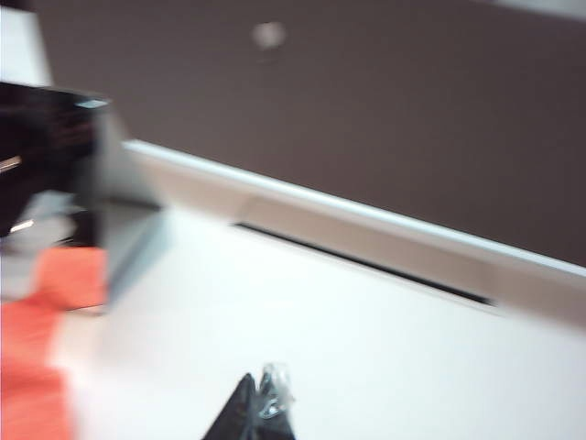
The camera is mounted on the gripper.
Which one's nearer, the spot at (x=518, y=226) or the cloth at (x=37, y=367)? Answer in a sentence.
The nearer one is the cloth at (x=37, y=367).

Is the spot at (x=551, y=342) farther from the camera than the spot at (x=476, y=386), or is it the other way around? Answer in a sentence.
The spot at (x=551, y=342) is more distant.

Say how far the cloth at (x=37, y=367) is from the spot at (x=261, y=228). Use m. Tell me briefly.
~0.341 meters

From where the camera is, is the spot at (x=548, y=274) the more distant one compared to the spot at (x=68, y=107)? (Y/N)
Y

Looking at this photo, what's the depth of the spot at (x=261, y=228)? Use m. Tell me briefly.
Maybe 0.628 meters.

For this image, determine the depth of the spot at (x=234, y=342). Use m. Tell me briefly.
Estimated at 0.446 meters.

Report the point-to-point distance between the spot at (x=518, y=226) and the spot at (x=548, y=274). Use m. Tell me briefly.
roughly 0.088 meters

